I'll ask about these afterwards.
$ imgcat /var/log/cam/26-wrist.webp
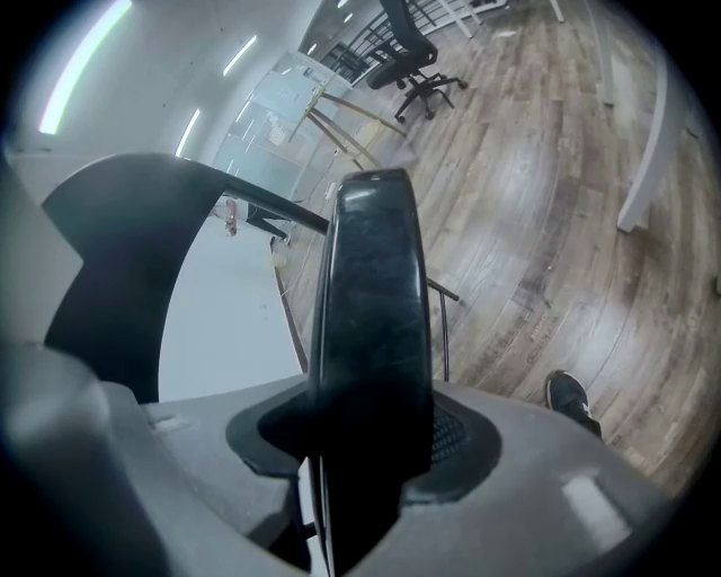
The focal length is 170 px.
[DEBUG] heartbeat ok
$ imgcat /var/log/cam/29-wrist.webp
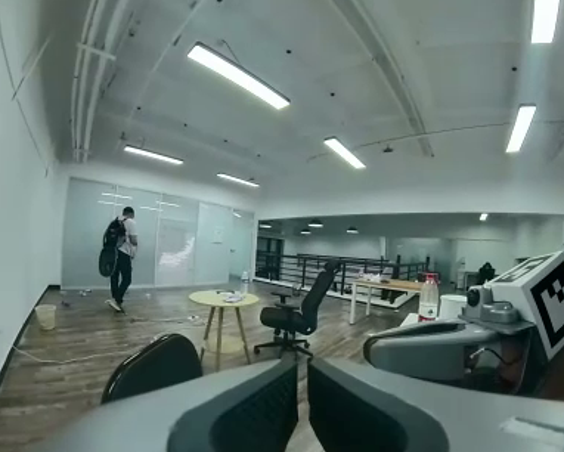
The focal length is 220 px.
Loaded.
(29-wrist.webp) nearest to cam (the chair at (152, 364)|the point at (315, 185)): chair at (152, 364)
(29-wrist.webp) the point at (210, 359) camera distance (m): 1.86
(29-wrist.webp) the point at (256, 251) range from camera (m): 6.08
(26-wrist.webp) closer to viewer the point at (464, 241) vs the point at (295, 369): point at (464, 241)
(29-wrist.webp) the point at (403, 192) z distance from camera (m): 4.24
